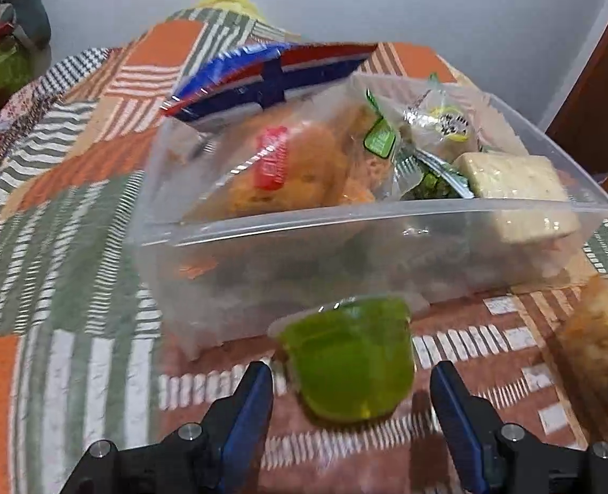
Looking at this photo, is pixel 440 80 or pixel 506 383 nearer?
pixel 506 383

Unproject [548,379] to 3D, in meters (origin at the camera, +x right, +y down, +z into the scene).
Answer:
(0.125, 0.066, 0.124)

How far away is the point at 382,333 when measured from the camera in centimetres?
10.1

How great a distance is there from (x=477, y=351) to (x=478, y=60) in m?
1.944

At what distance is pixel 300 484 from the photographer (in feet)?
0.324

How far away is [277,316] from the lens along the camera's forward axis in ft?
0.435

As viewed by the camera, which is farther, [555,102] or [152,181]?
[555,102]

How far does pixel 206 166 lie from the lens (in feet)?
0.346

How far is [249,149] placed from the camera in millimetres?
100

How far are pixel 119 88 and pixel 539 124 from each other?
249.1cm

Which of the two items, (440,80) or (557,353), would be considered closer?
(557,353)

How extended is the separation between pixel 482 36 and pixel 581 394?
1.912 meters

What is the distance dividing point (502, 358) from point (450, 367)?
0.206 feet

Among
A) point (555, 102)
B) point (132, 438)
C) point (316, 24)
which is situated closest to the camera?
point (132, 438)

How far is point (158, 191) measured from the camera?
102 millimetres

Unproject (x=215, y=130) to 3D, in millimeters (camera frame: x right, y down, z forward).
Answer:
(-37, -47, 123)

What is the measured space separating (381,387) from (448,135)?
0.157 meters

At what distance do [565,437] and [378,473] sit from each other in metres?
0.099

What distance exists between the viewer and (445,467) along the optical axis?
0.325 feet

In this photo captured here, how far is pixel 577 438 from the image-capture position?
9.9 centimetres

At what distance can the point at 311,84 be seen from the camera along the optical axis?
134 millimetres

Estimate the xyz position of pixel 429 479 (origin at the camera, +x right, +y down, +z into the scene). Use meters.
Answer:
(0.046, 0.089, 0.096)

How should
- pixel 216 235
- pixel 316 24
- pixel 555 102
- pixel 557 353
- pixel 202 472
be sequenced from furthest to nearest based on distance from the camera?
pixel 555 102, pixel 316 24, pixel 557 353, pixel 216 235, pixel 202 472
